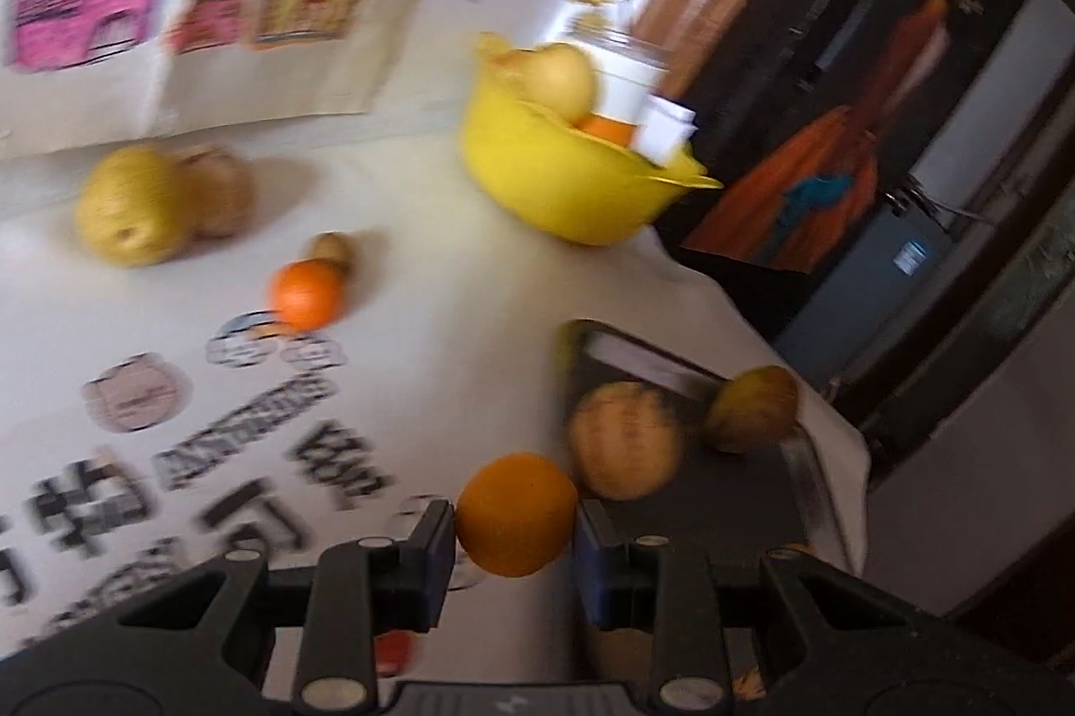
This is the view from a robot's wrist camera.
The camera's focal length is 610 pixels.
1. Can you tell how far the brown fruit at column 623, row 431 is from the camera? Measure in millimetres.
269 mm
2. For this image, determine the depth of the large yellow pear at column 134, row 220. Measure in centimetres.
20.9 cm
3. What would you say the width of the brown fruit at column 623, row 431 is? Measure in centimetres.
5.1 cm
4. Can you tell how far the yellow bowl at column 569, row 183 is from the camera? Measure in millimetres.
409 mm
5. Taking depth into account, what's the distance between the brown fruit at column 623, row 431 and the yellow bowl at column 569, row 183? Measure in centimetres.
21.1 cm
